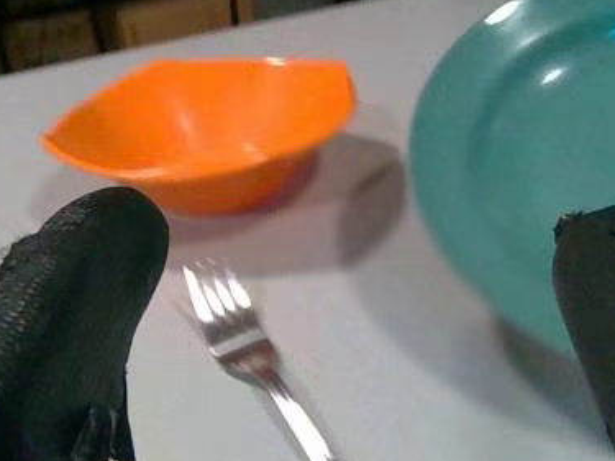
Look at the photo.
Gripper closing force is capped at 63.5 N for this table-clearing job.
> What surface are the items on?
A pale, whitish tabletop
> Give an estimate of the distance between the spot at pixel <599, 407> and the fork located at <263, 366>. Report lengths in cm.
19.3 cm
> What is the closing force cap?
63.5 N
> Which object has the greater depth, the fork located at <263, 366> or the spot at pixel <599, 407>?
The fork located at <263, 366>
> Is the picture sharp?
No, the picture is somewhat blurry and grainy.
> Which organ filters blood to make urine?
The kidney
> Camera distance of the spot at pixel <284, 363>? Report lengths in cm.
27.8 cm
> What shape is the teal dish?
Round
> Estimate, in the real 3D scene, the distance from the spot at pixel <356, 443> to the spot at pixel <561, 87>. Report lengths in cm.
16.8 cm
